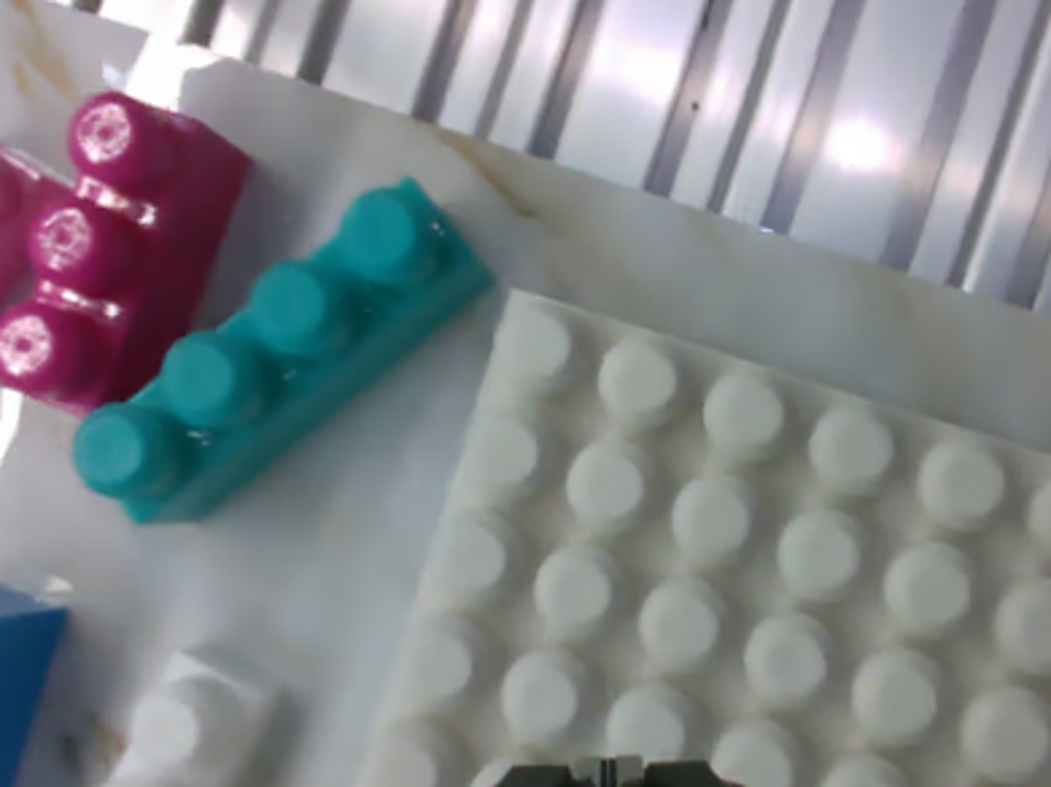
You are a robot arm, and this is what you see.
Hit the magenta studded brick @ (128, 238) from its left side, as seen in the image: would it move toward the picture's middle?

yes

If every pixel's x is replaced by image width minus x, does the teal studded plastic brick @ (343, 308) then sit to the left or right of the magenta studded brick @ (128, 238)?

left

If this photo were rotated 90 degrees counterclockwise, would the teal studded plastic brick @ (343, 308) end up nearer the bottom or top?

bottom

